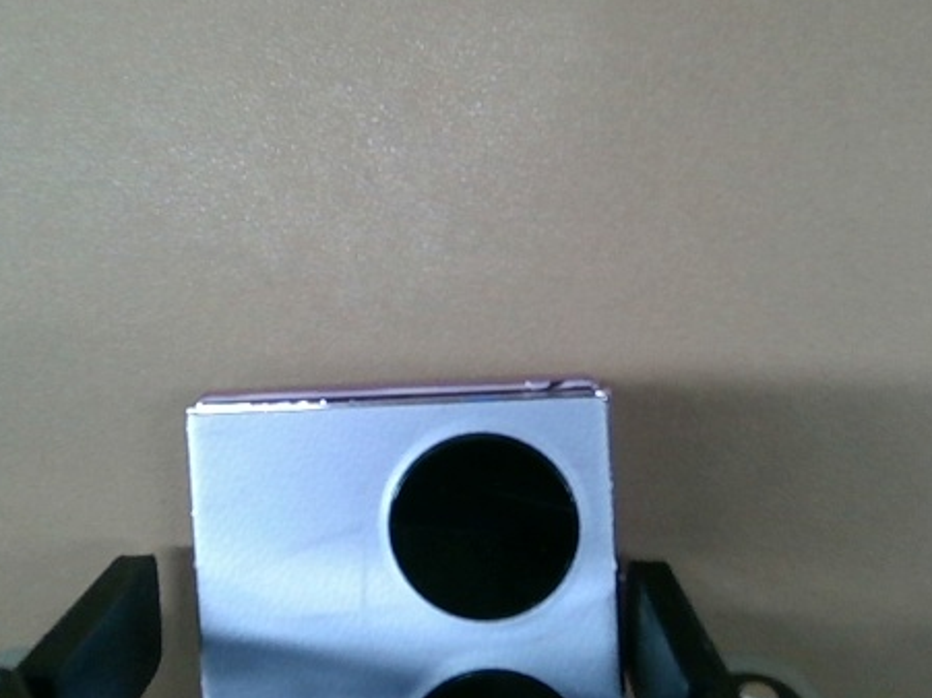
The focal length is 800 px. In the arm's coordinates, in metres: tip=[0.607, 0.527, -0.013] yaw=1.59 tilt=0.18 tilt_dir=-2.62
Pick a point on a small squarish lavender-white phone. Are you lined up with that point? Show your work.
Small squarish lavender-white phone: at (294, 589)
Spot straight below the gripper: (401, 581)
Gap right in the image ~ -0.013 m
Gap up in the image ~ 0.009 m
Image right, in the arm's axes = (cos(yaw), sin(yaw)) = (cos(1.59), sin(1.59)) = (-0.019, 1.000)
Image up, in the arm's axes = (-sin(yaw), cos(yaw)) = (-1.000, -0.019)
Move = gap right * image right + gap up * image up = -0.013 * (-0.019, 1.000) + 0.009 * (-1.000, -0.019) = (-0.009, -0.013) m
Target = tip + move = (0.607, 0.527) + (-0.009, -0.013) = (0.598, 0.514) m
Distance to move = sqrt((-0.009)**2 + (-0.013)**2) = 0.016 m
Lined up (within 0.02 m)? 0.016 < 0.02, so yes
